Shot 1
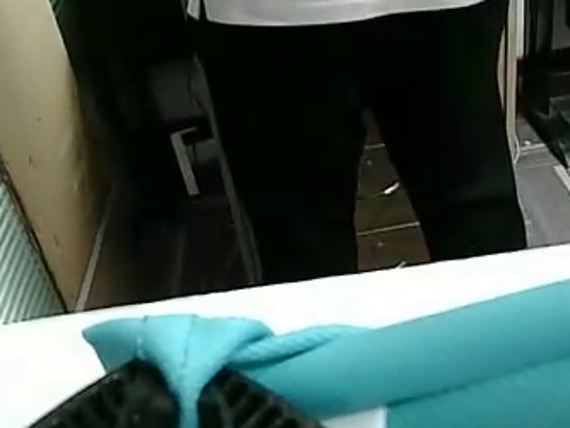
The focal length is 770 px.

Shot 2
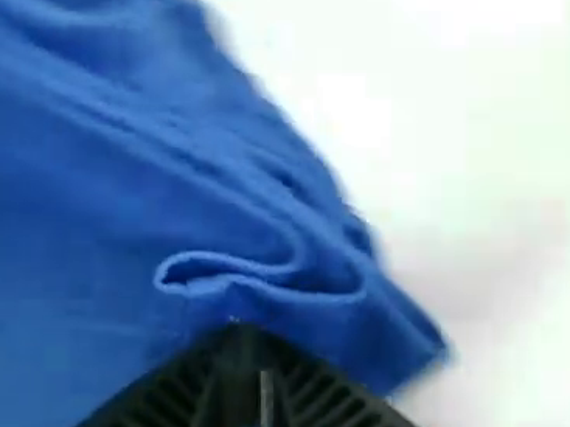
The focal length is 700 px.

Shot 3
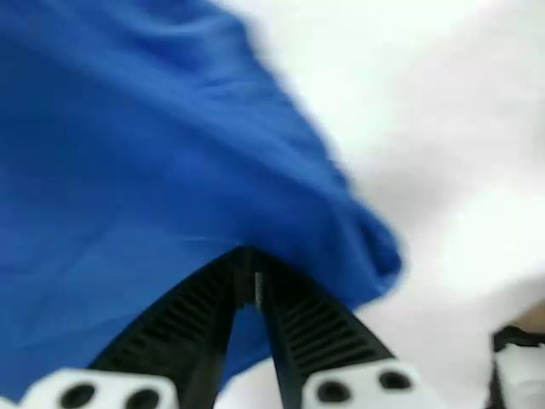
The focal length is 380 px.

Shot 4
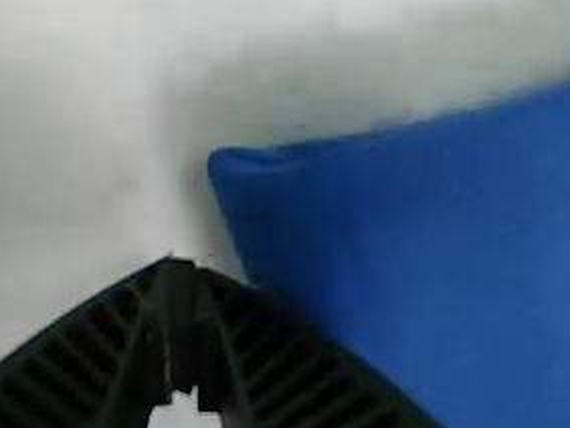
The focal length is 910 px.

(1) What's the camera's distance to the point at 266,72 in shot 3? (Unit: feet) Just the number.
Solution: 0.4
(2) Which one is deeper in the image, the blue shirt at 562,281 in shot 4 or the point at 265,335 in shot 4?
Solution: blue shirt at 562,281 in shot 4
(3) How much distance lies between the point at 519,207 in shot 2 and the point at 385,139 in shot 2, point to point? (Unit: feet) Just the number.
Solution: 0.1
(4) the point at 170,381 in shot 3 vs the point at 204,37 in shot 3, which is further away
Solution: point at 204,37 in shot 3
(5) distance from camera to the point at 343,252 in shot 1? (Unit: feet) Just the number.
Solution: 3.6
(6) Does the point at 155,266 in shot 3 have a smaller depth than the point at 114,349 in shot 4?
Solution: No
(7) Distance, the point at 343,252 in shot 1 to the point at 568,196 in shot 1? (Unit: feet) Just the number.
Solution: 3.0
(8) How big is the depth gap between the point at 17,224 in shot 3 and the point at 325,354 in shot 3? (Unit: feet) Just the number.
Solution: 0.2
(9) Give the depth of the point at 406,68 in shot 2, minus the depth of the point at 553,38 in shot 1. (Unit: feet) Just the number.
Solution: -7.1
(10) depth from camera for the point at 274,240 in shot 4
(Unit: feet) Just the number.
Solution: 0.4
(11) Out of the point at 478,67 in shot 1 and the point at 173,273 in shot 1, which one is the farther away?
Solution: point at 173,273 in shot 1
